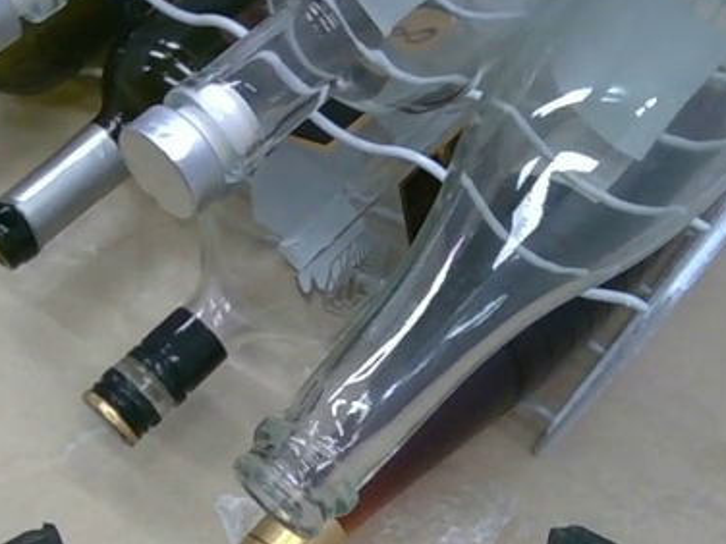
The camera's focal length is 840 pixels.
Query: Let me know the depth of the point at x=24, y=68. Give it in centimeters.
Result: 39.5 centimeters
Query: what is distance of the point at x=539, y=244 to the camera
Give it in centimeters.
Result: 24.1 centimeters
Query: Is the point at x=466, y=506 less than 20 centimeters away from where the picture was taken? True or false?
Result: False
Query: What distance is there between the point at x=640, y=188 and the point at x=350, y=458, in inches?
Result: 4.6 inches
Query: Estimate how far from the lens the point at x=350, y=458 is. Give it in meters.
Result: 0.212 meters
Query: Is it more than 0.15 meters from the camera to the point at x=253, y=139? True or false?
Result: True
